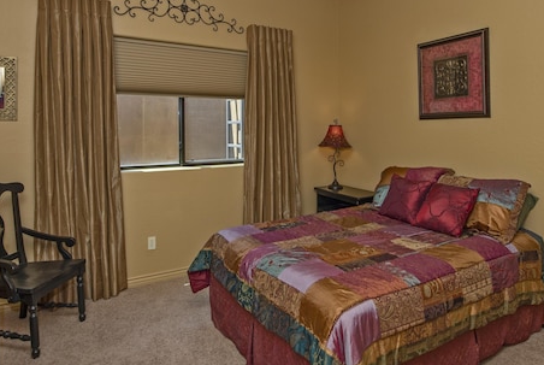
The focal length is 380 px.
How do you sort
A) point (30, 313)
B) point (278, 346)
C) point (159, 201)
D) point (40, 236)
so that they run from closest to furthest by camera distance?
point (278, 346)
point (30, 313)
point (40, 236)
point (159, 201)

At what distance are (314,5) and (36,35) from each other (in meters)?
2.83

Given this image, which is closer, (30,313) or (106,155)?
(30,313)

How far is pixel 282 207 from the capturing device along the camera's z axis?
4123 mm

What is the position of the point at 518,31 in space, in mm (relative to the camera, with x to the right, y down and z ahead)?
(1822, -1114, 2671)

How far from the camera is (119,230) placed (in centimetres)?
336

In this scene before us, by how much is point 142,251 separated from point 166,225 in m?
0.31

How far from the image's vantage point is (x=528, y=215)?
270 centimetres

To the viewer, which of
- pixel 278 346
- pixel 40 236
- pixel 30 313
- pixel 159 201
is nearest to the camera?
pixel 278 346

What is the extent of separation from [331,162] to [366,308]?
301 centimetres

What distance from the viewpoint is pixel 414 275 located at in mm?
1920

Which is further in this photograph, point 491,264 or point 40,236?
point 40,236

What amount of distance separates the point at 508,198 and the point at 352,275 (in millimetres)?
1404

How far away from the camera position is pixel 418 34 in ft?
11.2

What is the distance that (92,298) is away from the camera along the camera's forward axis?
3.27 metres

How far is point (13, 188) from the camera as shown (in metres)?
2.92

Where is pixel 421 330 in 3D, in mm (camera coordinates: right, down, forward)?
(721, 706, 1833)

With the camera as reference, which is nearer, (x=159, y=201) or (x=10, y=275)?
(x=10, y=275)

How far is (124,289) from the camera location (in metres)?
3.45

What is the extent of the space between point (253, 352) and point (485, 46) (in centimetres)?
280

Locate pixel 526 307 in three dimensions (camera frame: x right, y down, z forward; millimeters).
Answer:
(1658, 810, 2452)

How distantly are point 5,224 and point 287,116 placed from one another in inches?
105

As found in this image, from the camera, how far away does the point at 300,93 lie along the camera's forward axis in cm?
426
